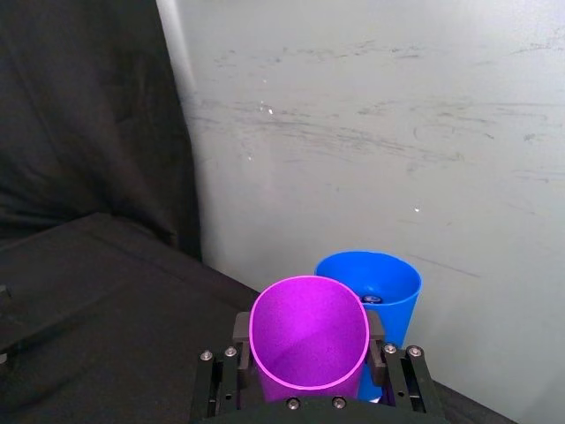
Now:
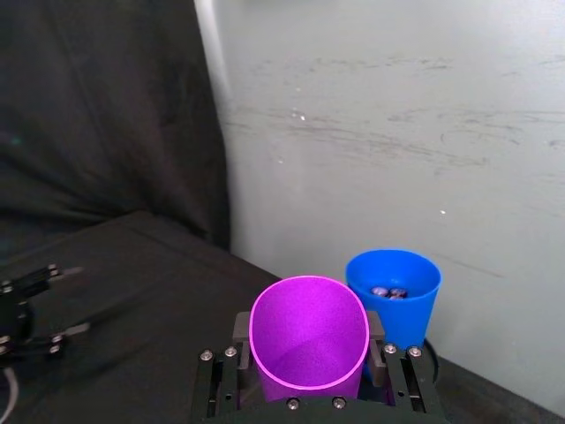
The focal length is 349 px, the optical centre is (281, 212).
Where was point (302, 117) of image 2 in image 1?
[270, 111]
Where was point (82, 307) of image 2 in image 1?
[21, 325]
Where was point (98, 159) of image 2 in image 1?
[46, 157]
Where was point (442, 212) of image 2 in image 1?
[416, 210]
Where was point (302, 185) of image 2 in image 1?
[272, 182]
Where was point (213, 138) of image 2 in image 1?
[176, 133]
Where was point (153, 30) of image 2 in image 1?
[104, 15]
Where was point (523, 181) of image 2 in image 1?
[498, 177]
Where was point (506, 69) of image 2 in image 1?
[479, 58]
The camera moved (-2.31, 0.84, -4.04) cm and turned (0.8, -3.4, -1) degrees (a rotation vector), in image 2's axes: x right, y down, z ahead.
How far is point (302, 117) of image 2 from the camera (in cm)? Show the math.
Match in image 1: (270, 111)
Lens distortion: small
With the camera's turn undone = (270, 111) rotated by (-0.8, 3.4, 1) degrees = (292, 116)
Disparity in x = 292 - 302 = -10 px
Pixels from centre = 292 - 281 = 11 px
Depth = (focal length × move right - pixels from centre × move ahead) / disparity = (349 × (-2.31) - 11 × (-4.04)) / (-10) = (-806.19 - (-44.44)) / (-10) = -761.75 / (-10) = 76.2 cm
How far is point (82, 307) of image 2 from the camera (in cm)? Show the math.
Match in image 1: (21, 325)
Lens distortion: small
With the camera's turn undone = (21, 325) rotated by (-0.8, 3.4, 1) degrees = (49, 321)
Disparity in x = 49 - 82 = -33 px
Pixels from centre = 49 - 281 = -232 px
Depth = (focal length × move right - pixels from centre × move ahead) / disparity = (349 × (-2.31) - (-232) × (-4.04)) / (-33) = (-806.19 - 937.28) / (-33) = -1743.47 / (-33) = 52.8 cm
